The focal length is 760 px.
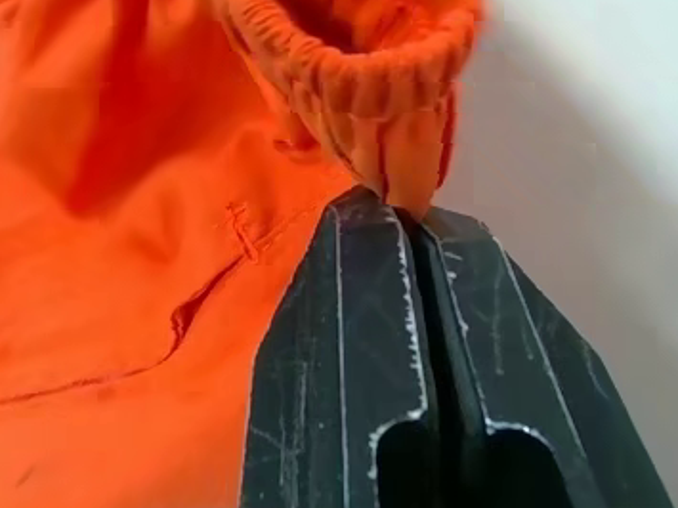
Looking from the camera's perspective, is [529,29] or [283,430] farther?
[529,29]

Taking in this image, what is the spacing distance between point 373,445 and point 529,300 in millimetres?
21

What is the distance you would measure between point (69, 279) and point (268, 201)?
62mm

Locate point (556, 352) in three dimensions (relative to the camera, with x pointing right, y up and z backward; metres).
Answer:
(0.018, -0.008, -0.065)

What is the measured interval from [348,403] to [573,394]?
0.060ft

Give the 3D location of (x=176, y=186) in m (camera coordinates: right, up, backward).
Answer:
(-0.036, 0.015, -0.167)

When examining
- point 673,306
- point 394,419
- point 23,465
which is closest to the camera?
point 394,419

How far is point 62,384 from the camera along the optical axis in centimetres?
17.2

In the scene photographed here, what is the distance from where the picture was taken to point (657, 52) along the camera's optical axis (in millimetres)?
130

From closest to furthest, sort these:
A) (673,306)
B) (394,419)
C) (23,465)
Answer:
(394,419)
(673,306)
(23,465)

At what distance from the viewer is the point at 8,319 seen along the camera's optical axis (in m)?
0.19

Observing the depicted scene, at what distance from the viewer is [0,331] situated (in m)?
0.19

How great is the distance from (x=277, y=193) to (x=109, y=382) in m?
0.06

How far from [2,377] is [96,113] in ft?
0.22

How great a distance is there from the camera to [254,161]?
153 millimetres

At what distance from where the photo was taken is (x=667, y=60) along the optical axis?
5.06 inches

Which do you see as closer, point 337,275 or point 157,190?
point 337,275

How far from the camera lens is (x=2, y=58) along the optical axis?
0.20 meters

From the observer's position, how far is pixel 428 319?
0.231 ft

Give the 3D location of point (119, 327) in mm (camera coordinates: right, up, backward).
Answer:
(-48, -16, -169)

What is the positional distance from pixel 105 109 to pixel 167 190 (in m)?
0.03

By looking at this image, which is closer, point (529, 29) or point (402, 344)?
point (402, 344)

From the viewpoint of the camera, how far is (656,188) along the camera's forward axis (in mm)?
120
